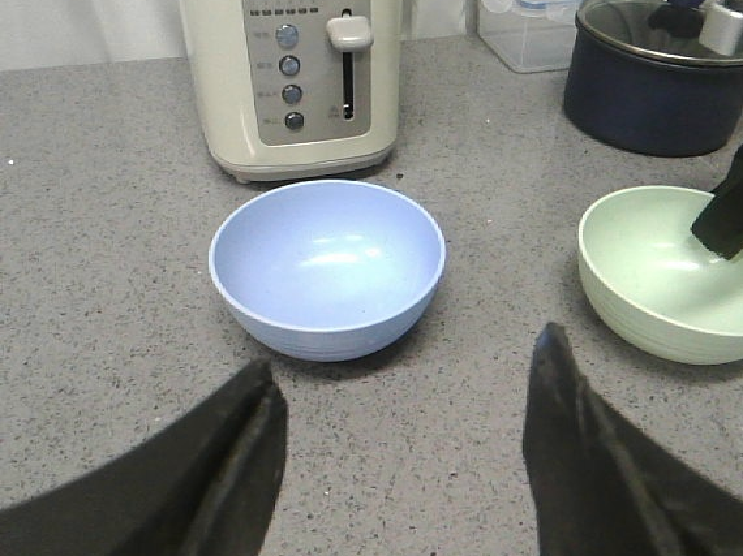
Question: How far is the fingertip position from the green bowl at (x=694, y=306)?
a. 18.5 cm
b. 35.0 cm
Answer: b

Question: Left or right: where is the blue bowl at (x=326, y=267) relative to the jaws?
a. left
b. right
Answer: a

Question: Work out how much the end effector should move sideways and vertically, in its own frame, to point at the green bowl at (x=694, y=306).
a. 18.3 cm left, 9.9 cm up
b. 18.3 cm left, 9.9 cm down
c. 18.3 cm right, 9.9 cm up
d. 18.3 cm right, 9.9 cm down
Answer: d

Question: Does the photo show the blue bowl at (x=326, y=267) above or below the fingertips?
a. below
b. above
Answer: b

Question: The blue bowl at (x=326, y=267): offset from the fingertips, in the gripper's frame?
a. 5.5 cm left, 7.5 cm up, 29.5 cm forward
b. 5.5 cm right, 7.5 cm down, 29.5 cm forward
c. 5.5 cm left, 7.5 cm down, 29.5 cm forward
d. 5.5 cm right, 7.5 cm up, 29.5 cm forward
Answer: c

